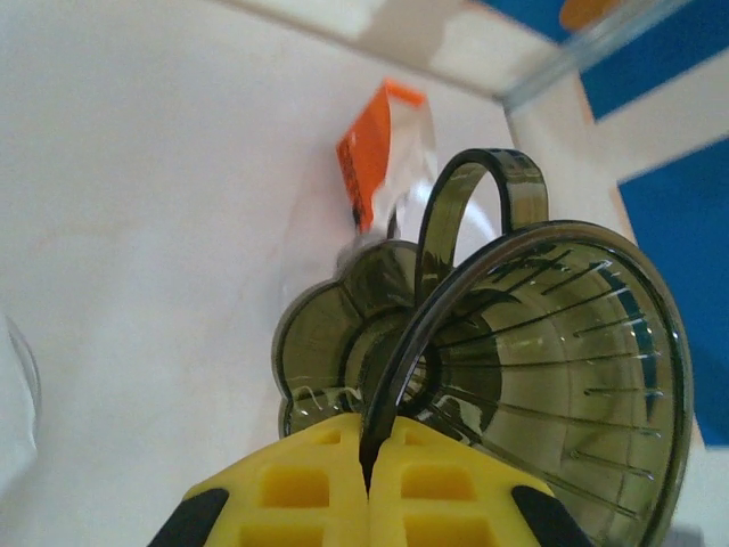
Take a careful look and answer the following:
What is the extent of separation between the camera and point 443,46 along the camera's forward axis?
695mm

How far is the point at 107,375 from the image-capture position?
1.125 feet

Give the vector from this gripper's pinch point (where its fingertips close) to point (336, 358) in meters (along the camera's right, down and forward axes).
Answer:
(-0.011, -0.008, 0.050)

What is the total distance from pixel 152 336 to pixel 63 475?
113 mm

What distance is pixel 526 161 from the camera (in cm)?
10.8

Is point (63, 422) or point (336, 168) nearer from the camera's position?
point (63, 422)

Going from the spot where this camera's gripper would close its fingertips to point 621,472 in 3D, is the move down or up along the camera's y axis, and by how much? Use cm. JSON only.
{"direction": "down", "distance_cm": 2.4}

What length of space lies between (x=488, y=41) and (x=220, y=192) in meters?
0.51

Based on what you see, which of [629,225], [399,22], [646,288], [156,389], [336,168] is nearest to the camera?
[646,288]

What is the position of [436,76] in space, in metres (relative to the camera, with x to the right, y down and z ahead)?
(0.123, -0.335, 0.761)

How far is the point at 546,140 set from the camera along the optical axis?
82.1 centimetres

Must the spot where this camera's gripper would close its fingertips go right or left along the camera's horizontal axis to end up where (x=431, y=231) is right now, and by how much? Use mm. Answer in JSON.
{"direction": "right", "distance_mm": 18}

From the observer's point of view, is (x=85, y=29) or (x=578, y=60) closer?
(x=85, y=29)

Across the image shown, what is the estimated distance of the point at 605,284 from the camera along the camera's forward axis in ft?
0.41

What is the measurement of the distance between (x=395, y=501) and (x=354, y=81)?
2.059 ft

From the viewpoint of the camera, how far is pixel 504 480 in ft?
0.21

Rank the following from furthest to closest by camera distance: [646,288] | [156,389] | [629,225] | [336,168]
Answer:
[629,225] → [336,168] → [156,389] → [646,288]

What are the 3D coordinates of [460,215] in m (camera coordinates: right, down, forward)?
(0.028, -0.017, 0.131)

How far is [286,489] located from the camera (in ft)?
0.23

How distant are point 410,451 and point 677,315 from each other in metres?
0.10

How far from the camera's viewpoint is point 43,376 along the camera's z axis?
32.0cm

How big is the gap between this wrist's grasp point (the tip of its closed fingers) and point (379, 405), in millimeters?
16

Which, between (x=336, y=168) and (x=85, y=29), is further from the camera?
(x=336, y=168)

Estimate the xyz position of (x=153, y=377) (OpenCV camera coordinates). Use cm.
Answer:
(-17.2, 8.5, 36.1)

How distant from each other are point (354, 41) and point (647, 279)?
62.9 centimetres

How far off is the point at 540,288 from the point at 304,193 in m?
0.41

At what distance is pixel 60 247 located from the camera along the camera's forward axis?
0.35 meters
